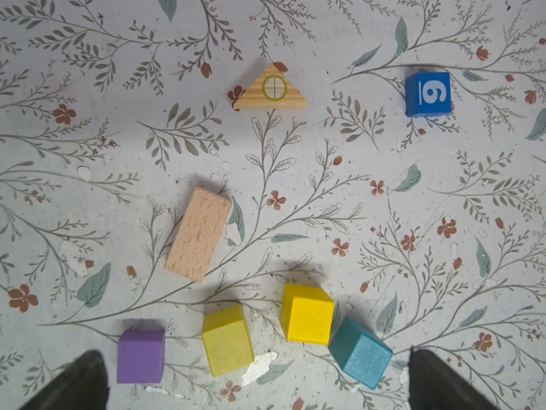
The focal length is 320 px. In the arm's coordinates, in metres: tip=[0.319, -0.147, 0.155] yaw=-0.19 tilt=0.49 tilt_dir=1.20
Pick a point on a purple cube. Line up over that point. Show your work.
Purple cube: at (139, 356)
Where the gripper would land: (240, 260)
Gap right in the image ≈ -0.070 m
Gap up in the image ≈ -0.057 m
Image right, in the arm's axes = (cos(yaw), sin(yaw)) = (cos(-0.19), sin(-0.19)) = (0.982, -0.189)
Image up, in the arm's axes = (-sin(yaw), cos(yaw)) = (0.189, 0.982)
Move = gap right × image right + gap up × image up = -0.070 × (0.982, -0.189) + (-0.057) × (0.189, 0.982) = (-0.080, -0.043) m
Goal = tip + move = (0.319, -0.147) + (-0.080, -0.043) = (0.239, -0.190) m
Distance to move = √((-0.080)² + (-0.043)²) = 0.091 m
Lined up to begin with (within 0.02 m)? 0.091 ≥ 0.02, so no
